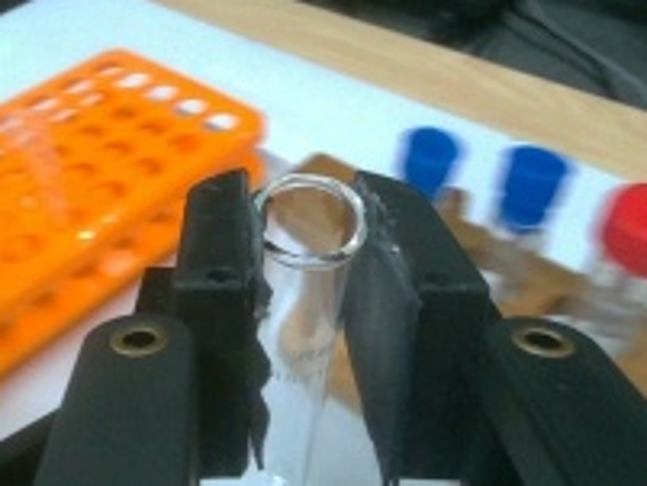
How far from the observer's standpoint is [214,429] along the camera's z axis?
0.263 feet

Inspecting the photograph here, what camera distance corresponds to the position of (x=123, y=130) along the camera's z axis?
12.96 inches

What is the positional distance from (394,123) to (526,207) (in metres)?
0.235

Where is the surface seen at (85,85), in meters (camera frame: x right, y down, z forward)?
(-0.131, -0.087, 0.368)

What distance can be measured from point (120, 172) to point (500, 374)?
0.872ft

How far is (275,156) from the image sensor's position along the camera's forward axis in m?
0.392

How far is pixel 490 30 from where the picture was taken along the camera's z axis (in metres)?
1.766

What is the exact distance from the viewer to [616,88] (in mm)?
1578

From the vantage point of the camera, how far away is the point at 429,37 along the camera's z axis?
5.443 ft

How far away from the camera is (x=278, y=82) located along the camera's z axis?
1.470ft

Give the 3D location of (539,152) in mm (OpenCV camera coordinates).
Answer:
(55, -24, 188)

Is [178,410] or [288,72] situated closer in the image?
[178,410]

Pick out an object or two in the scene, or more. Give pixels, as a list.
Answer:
- clear glass tube (297,329)

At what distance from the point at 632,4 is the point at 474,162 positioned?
172.1 cm

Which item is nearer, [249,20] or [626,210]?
[626,210]

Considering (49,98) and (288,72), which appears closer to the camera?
(49,98)

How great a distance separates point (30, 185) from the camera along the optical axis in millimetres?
300
